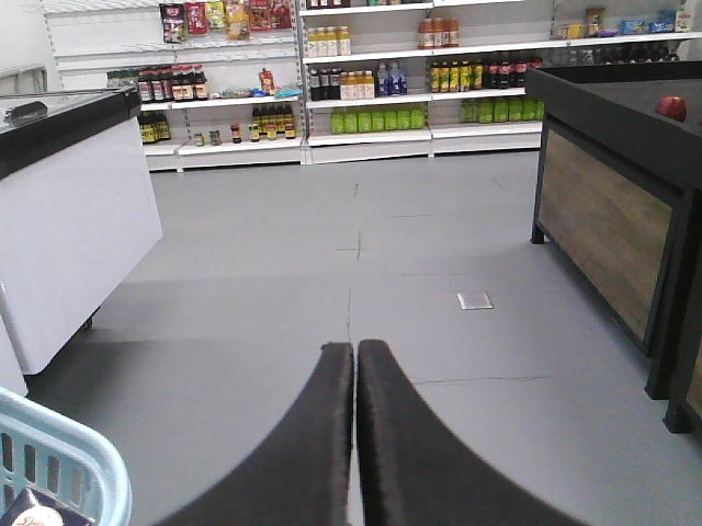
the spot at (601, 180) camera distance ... 1.73 m.
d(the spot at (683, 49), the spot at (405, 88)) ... 2.01 m.
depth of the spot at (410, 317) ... 1.95 m.
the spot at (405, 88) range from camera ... 3.96 m.
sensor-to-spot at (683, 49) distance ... 3.92 m.
